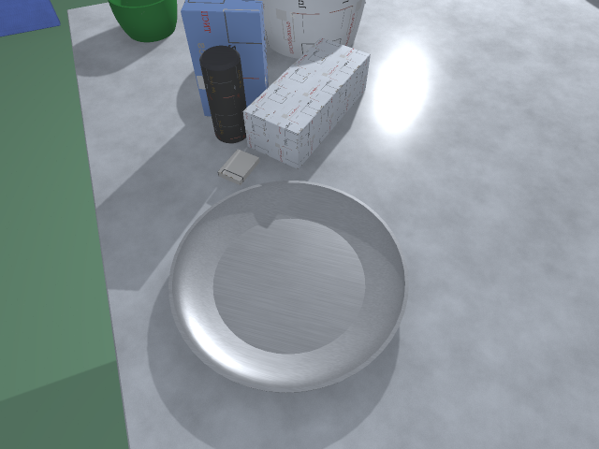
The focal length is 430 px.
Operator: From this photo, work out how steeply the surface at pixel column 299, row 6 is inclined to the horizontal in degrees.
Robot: 87
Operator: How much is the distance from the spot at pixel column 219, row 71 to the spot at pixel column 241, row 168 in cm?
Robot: 13
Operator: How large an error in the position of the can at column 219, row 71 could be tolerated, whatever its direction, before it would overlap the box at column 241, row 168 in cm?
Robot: 2
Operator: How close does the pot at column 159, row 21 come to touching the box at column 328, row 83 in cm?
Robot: 29
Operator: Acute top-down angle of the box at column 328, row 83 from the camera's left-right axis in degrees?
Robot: 58
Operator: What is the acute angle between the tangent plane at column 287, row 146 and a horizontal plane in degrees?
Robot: 90
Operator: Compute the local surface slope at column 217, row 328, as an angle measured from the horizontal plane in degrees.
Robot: 17
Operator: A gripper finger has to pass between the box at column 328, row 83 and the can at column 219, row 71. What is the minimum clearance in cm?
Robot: 1
